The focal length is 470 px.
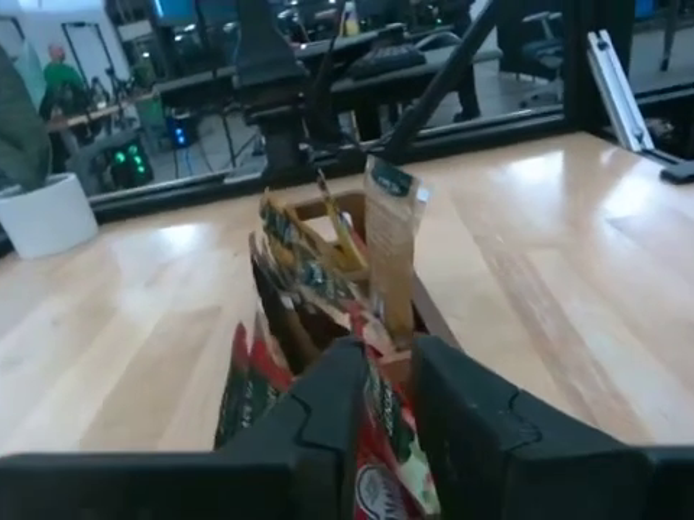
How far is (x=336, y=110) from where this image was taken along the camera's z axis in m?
1.008

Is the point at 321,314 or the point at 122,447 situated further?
the point at 122,447

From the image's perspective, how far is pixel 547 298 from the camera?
0.269m

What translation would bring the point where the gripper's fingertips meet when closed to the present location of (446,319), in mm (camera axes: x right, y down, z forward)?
(49, 14, 160)

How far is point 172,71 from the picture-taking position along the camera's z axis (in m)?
1.092

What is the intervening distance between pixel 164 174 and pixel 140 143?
396mm

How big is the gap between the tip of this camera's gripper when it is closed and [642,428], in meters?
0.132

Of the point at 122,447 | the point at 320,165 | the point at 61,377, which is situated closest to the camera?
the point at 122,447

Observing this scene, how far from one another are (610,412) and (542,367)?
36mm

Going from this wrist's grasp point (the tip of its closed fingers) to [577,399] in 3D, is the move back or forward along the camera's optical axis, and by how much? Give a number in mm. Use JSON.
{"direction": "forward", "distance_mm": 88}

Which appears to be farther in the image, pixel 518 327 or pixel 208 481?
pixel 518 327

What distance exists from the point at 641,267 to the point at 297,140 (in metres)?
0.427

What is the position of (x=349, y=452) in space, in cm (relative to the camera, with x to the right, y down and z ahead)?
(0.0, 2.8, 6.8)

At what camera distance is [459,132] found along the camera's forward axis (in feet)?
1.967

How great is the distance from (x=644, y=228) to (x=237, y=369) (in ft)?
0.986

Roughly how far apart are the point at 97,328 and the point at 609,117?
20.93 inches

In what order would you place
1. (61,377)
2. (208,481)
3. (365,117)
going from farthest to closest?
(365,117), (61,377), (208,481)

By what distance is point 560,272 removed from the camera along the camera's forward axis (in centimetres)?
29.1

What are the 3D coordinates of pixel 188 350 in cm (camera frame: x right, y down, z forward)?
(-10.1, 5.7, 29.4)

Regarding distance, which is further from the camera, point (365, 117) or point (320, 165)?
point (365, 117)

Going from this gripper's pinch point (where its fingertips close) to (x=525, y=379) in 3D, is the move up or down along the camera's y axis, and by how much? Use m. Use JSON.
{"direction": "down", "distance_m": 0.034}

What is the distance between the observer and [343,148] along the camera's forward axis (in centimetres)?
62.0

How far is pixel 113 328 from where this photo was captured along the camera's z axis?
1.112 ft

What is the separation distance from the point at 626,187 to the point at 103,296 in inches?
17.70

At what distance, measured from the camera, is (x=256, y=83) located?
0.540 meters

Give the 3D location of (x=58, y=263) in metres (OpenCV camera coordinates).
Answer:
(-0.315, 0.004, 0.500)

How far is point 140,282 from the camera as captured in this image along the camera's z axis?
0.409 meters
